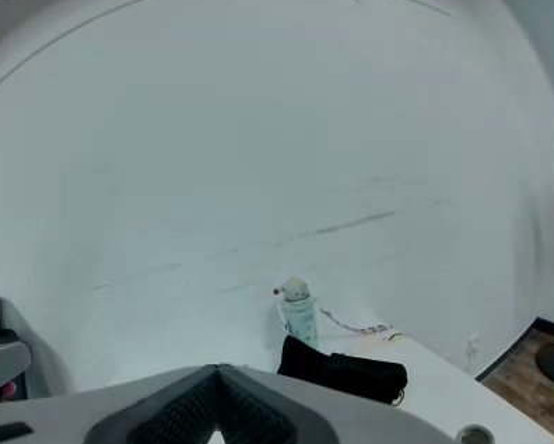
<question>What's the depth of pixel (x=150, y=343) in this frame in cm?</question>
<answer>Roughly 49.2 cm</answer>
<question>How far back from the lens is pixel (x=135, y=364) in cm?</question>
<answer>Roughly 47.0 cm</answer>
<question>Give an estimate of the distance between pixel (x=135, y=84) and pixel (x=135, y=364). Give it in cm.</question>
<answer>Roughly 91.5 cm</answer>
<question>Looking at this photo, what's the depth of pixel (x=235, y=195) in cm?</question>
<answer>Roughly 58.0 cm</answer>
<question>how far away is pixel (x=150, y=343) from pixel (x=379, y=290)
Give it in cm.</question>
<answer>Roughly 75.1 cm</answer>
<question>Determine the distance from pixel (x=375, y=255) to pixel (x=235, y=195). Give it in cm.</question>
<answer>Roughly 46.6 cm</answer>
